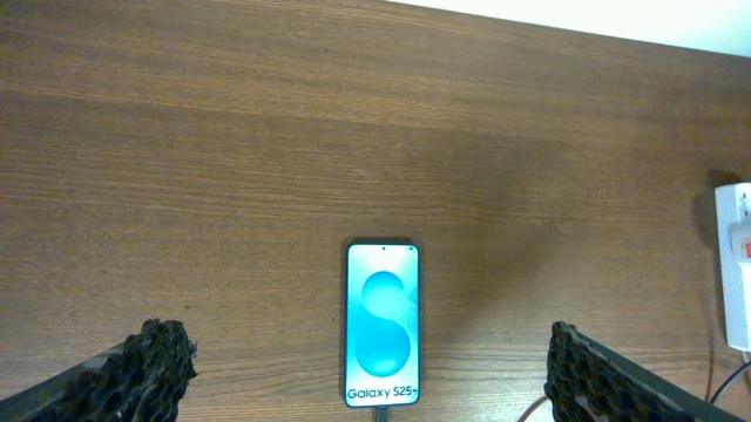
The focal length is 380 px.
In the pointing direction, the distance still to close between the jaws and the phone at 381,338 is 21.1 centimeters.
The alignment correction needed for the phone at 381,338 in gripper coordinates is 0.6 centimeters right and 20.5 centimeters down.
